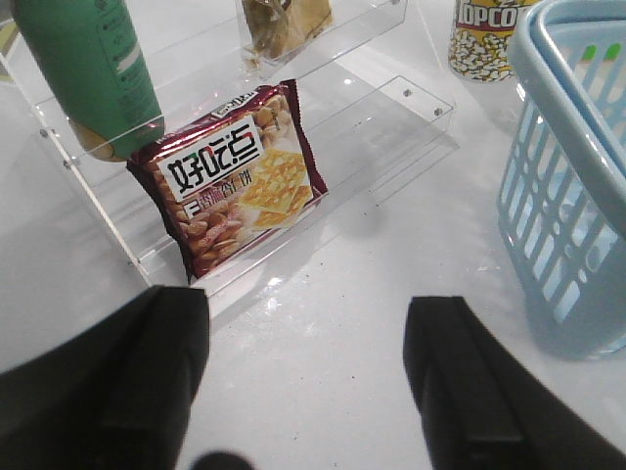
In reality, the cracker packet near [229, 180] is 0.135 m wide.
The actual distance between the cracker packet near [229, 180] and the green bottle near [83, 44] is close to 0.131 m.
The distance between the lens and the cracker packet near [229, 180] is 0.368 m.
